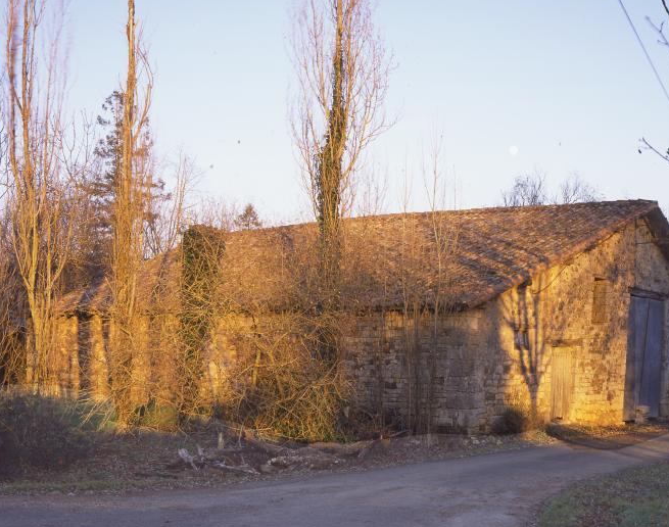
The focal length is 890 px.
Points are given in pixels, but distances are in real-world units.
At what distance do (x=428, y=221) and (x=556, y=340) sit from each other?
15.7 feet

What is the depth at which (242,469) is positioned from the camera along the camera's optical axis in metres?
13.6

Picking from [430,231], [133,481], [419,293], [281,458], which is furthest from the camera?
[430,231]

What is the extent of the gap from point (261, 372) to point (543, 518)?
8164mm

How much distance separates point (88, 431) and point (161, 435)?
7.16ft

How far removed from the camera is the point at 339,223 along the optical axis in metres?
17.4

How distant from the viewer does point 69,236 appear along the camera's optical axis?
18.2m

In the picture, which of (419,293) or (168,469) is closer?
(168,469)

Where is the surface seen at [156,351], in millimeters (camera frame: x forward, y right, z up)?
(16681, -3298, -1631)

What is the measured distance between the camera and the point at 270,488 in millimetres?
12001

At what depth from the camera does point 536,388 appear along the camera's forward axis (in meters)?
19.5

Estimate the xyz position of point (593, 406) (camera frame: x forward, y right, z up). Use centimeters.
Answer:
(2129, 621, -342)

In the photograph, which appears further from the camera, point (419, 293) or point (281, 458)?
point (419, 293)

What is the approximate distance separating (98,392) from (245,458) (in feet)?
16.9

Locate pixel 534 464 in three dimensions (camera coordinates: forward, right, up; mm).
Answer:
(14184, 3173, -3170)

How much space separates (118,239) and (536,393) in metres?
9.47

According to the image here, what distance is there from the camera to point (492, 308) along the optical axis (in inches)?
707

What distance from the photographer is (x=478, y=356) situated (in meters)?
17.7

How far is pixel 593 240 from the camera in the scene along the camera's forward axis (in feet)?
65.5

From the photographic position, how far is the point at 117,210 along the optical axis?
1683 centimetres

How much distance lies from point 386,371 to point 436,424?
4.98 ft

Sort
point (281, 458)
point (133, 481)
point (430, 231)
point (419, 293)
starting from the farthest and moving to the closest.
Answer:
point (430, 231)
point (419, 293)
point (281, 458)
point (133, 481)
